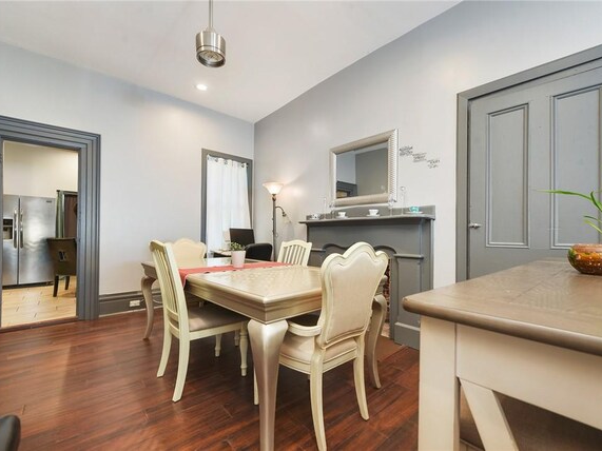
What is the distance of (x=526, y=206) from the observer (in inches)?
82.1

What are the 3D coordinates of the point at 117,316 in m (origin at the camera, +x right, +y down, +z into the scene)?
(-2.24, 1.11, 3.28)

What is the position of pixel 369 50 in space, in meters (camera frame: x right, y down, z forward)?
(0.73, -1.89, 3.00)

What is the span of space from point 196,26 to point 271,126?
197 centimetres

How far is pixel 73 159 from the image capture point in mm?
5502

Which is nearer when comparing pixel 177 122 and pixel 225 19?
pixel 225 19

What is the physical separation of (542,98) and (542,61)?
26cm

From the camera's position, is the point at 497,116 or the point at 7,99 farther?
the point at 7,99

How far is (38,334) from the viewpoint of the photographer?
104 inches

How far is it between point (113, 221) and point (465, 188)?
383 centimetres

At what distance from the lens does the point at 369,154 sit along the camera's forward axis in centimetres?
309

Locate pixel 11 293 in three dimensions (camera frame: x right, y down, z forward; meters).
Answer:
(-4.78, 1.12, 4.37)

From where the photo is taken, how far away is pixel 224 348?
2446mm

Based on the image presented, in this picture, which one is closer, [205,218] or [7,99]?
[7,99]

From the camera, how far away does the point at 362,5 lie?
7.88 feet

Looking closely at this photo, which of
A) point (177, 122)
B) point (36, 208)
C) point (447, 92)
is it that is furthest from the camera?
point (36, 208)

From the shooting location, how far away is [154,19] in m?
2.49

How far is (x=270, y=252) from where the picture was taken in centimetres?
378

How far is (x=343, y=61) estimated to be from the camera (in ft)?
10.5

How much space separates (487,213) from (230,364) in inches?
92.9

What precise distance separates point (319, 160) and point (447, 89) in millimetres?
1615

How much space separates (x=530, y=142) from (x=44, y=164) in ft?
24.6

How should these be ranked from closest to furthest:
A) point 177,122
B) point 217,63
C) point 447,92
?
1. point 217,63
2. point 447,92
3. point 177,122
